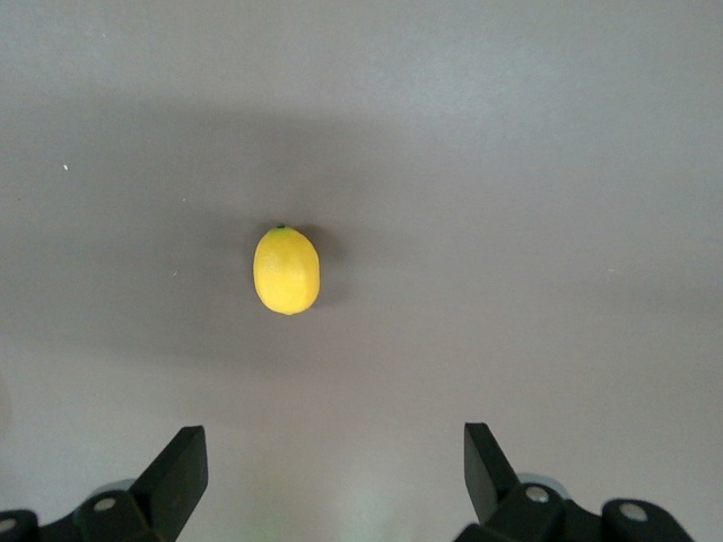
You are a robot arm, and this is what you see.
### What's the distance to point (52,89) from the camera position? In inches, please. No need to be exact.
16 inches.

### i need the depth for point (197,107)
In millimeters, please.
409 millimeters.

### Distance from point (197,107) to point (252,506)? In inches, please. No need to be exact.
20 inches.

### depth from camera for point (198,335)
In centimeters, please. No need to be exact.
50 centimeters.

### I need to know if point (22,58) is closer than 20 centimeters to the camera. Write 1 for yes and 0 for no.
0

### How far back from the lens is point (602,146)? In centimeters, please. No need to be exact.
41 centimeters.

